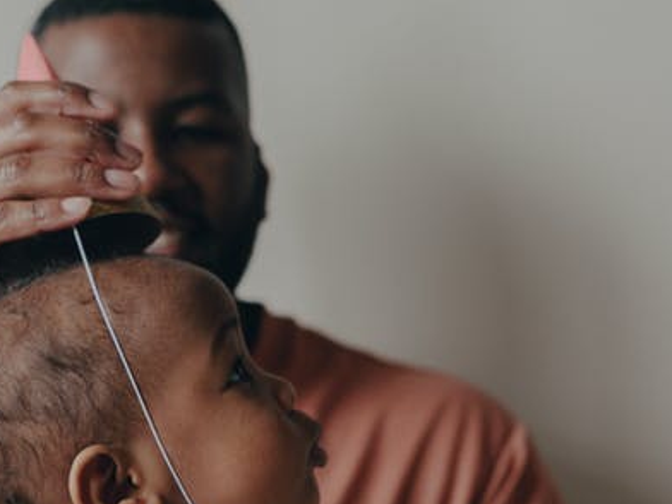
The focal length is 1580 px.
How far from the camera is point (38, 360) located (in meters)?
0.83

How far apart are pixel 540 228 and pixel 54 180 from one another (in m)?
0.65

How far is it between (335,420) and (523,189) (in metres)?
0.31

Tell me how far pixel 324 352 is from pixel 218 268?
128 millimetres

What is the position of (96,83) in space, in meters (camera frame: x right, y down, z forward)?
(-0.18, -0.13, 1.16)

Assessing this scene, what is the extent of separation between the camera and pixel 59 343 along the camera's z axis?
2.73 feet

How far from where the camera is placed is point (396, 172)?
4.65ft

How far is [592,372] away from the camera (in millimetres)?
1430

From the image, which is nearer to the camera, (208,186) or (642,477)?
(208,186)

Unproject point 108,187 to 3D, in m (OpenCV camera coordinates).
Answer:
(-0.13, -0.04, 0.87)

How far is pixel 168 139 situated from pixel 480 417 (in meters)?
0.33

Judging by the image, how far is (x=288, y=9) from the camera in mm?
1391

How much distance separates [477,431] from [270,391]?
1.35 ft

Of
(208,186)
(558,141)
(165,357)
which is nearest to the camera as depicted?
(165,357)

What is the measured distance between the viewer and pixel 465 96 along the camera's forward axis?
1420mm

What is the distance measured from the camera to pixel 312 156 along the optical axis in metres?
1.40

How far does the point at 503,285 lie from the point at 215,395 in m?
0.62

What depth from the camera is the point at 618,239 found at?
1434 mm

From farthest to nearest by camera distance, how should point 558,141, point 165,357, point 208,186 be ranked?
point 558,141 → point 208,186 → point 165,357

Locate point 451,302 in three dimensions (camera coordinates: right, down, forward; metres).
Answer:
(0.10, 0.05, 1.43)

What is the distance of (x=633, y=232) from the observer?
1.43 meters

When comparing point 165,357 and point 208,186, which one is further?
point 208,186

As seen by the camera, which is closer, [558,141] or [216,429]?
[216,429]
